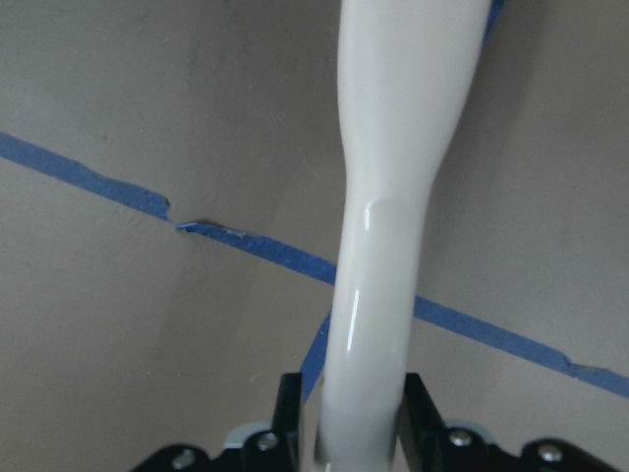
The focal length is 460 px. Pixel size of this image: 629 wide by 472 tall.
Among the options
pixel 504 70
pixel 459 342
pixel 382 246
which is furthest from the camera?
pixel 459 342

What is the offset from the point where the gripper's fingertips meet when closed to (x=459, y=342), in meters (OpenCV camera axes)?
(0.053, -0.010, 0.045)

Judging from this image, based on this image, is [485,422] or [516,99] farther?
[485,422]

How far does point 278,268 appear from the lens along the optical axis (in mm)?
196

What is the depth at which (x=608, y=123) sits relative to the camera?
0.173 m

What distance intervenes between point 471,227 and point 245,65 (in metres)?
0.110

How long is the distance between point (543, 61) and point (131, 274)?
0.185 meters

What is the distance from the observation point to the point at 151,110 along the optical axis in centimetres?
17.6

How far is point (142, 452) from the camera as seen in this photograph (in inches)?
9.09

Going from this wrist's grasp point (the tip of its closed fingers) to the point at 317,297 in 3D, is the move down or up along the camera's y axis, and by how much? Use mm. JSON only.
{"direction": "up", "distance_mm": 31}

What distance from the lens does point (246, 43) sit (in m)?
0.167

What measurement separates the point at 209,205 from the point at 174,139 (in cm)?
2.9

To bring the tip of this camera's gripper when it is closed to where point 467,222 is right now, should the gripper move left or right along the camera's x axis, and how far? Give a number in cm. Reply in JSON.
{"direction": "right", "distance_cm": 5.0}

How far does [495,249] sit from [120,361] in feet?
0.579

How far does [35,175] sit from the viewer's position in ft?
0.606

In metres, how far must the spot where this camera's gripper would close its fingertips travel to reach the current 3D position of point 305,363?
0.054

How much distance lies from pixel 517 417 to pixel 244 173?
172 millimetres

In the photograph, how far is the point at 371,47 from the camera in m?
0.120

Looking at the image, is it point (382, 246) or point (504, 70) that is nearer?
point (382, 246)

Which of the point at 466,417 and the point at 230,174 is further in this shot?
the point at 466,417

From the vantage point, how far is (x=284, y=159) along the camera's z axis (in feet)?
0.594

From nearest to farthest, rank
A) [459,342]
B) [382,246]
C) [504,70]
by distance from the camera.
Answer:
[382,246] → [504,70] → [459,342]

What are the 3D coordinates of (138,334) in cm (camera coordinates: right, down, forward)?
(-8.1, 4.4, 20.8)

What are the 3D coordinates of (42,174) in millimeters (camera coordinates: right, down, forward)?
(-111, -26, 185)

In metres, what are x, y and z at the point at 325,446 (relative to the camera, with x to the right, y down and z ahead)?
(0.003, 0.061, 0.132)

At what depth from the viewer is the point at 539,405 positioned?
0.711 feet

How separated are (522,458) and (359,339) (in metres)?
0.048
